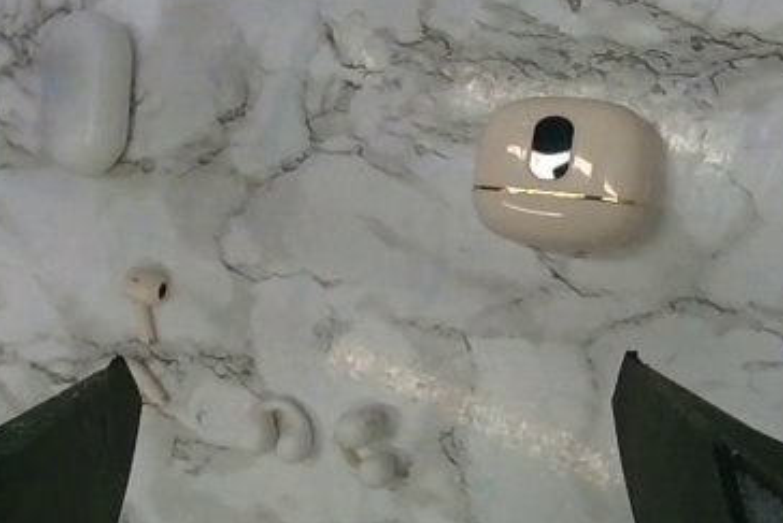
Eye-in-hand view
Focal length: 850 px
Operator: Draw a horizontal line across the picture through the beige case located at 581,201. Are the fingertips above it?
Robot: no
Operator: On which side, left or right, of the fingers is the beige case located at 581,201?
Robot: right
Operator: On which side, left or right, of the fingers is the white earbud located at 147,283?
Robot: left
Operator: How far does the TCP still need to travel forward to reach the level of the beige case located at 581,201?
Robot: 9 centimeters
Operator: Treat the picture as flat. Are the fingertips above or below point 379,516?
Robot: above
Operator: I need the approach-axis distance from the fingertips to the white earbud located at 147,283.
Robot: 14 centimeters
